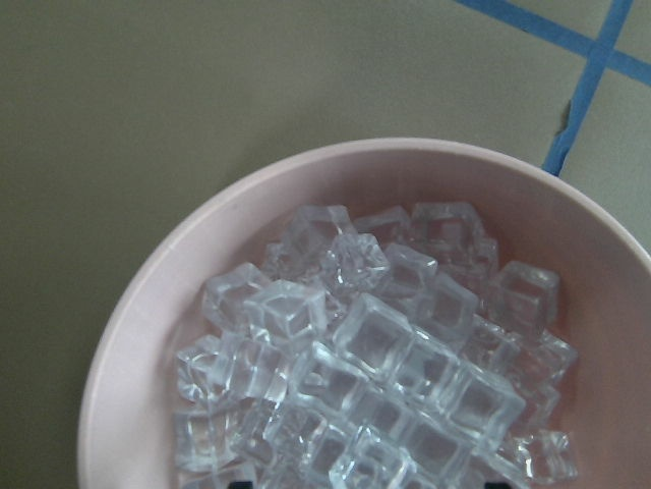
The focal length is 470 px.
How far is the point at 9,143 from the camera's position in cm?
23.7

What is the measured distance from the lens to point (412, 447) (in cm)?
18.7

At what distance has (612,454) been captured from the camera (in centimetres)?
18.6

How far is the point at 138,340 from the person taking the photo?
163 mm

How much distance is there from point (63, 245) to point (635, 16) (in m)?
0.315

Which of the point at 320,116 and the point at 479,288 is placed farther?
the point at 320,116

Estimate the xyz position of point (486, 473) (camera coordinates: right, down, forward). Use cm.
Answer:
(6.5, 9.3, 19.0)

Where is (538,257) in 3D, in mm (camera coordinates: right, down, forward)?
(85, 6, 189)

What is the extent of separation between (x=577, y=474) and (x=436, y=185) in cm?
13.7

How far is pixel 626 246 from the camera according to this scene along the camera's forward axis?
149mm

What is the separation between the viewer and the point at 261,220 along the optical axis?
178 mm

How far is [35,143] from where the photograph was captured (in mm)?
237

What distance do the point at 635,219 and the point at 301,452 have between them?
204 mm

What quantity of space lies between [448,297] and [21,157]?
21.9cm

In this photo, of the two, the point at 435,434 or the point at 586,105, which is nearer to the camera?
the point at 435,434

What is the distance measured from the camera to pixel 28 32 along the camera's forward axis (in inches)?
9.28

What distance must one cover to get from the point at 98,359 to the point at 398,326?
10.6 cm

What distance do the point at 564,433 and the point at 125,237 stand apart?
225 millimetres

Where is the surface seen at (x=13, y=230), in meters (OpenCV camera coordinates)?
(-0.158, -0.006, 0.238)

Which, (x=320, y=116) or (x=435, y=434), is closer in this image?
(x=435, y=434)

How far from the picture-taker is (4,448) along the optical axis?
0.788ft
